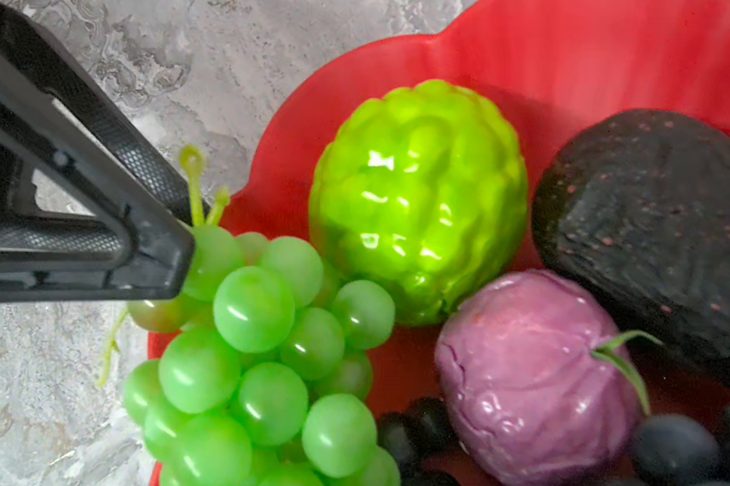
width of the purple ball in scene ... 1.6 inches.
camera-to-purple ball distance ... 4.7 inches.
